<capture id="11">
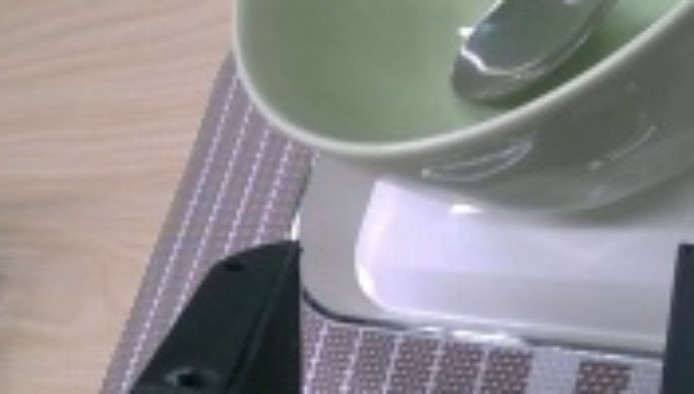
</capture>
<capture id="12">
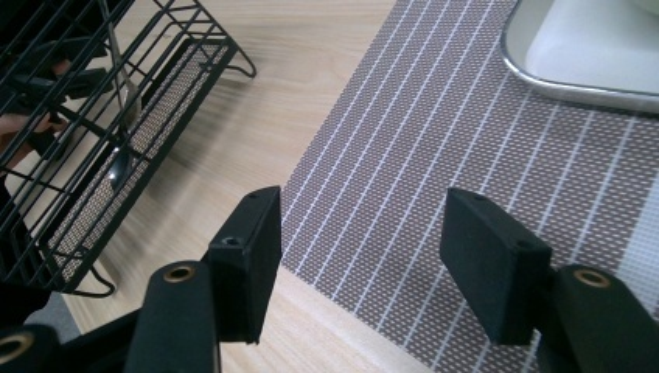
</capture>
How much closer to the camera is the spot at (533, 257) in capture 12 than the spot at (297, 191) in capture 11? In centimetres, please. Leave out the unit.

19.2

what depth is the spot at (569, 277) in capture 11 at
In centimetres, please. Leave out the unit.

18.3

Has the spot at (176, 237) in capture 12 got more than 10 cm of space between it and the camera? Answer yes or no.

Yes

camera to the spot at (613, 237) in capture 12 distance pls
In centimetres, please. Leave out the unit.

11.5

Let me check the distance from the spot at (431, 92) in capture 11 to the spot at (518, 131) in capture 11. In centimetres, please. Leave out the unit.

8.1

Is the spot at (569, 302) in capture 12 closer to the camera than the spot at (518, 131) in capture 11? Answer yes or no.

Yes

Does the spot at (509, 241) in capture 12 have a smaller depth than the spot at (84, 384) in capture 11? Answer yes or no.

Yes

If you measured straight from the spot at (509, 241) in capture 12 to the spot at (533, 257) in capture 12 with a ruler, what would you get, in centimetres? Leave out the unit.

0.5

